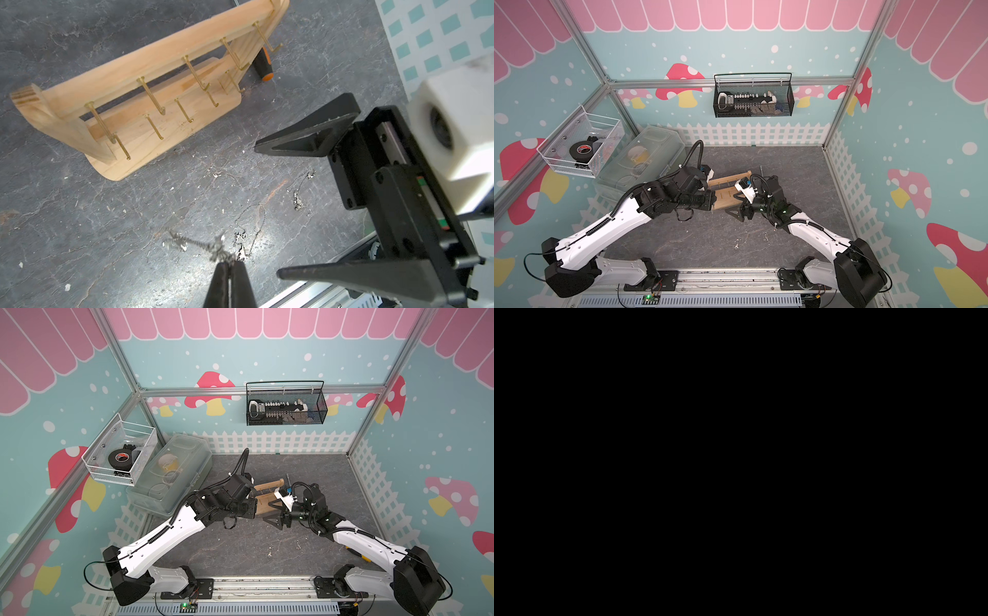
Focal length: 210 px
From where the camera stands, is the screwdriver at (263, 69) or the point at (52, 207) closer? Return JSON.
=> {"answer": "point at (52, 207)"}
Tell me if the dark table at (54, 237) is nearer to the camera than 12 cm. Return JSON.
=> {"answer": false}
Depth comparison between the point at (133, 75) and the point at (289, 298): which is farther? Return JSON.
=> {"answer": "point at (289, 298)"}
The point at (250, 3): more than 10 cm from the lens or not? Return JSON.
=> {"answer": true}
how far away is the screwdriver at (263, 69) from the point at (289, 298)
[cm] Return JSON.
=> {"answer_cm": 37.8}
